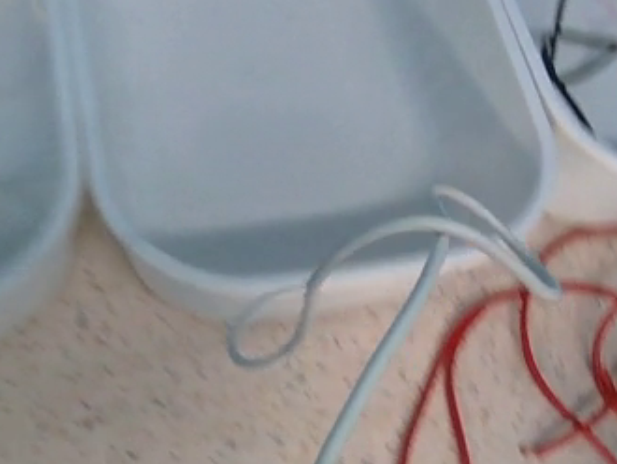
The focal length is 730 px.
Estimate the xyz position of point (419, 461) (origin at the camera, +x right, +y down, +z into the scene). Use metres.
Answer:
(0.042, 0.087, 0.272)

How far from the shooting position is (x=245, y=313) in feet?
0.867

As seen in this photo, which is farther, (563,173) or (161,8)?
(161,8)

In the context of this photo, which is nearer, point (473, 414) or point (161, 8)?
point (473, 414)

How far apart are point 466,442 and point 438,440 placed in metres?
0.011

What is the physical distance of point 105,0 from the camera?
336 millimetres

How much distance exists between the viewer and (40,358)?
0.864 feet

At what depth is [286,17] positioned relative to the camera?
0.352m

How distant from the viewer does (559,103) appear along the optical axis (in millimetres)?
275

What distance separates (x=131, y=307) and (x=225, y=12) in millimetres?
151

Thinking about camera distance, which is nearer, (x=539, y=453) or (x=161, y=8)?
(x=539, y=453)

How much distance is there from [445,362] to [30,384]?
0.522ft

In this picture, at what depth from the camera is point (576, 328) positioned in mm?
309

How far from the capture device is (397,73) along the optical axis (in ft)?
1.137

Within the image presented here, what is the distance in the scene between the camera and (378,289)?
0.256 meters

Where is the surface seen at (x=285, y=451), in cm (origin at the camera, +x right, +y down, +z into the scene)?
(-0.9, 8.1, 26.4)

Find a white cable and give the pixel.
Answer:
[384, 350]

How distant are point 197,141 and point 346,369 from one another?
0.380ft
